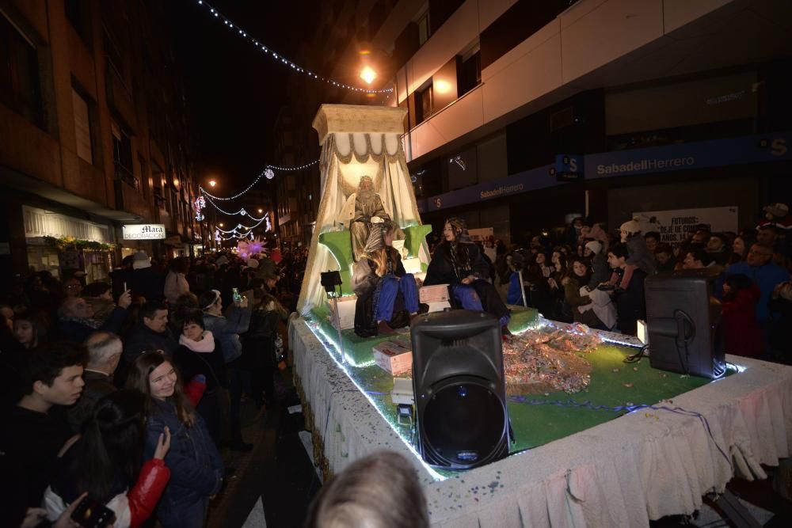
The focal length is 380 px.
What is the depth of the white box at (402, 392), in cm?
282.6
